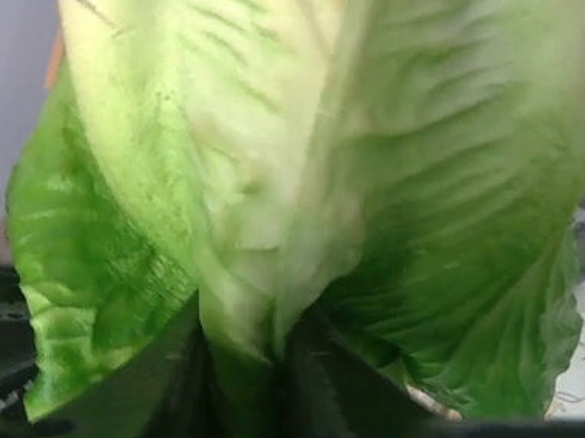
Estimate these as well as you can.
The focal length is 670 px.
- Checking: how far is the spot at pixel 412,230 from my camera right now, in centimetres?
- Somewhere near 11.7 centimetres.
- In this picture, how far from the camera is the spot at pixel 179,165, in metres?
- Its depth is about 0.110 metres.
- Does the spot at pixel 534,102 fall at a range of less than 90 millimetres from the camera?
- No.
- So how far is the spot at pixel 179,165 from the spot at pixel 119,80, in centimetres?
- Somewhere around 1.8 centimetres.
